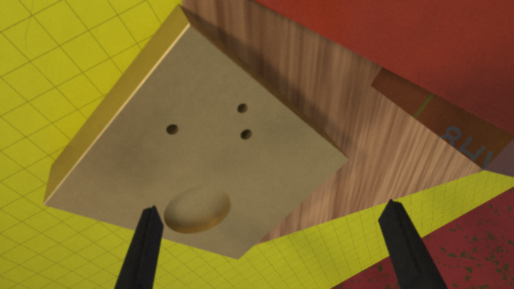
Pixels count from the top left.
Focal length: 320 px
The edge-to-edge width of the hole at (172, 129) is 0.5 cm.
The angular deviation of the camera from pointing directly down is 43°.
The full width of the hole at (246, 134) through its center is 0.6 cm.
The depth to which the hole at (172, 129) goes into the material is 0.6 cm.
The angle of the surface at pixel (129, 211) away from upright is 90°.
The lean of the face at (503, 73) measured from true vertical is 58°.
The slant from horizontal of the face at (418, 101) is 90°.
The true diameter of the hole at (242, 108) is 0.5 cm.
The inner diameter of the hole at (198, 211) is 3.5 cm.
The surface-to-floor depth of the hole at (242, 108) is 0.5 cm.
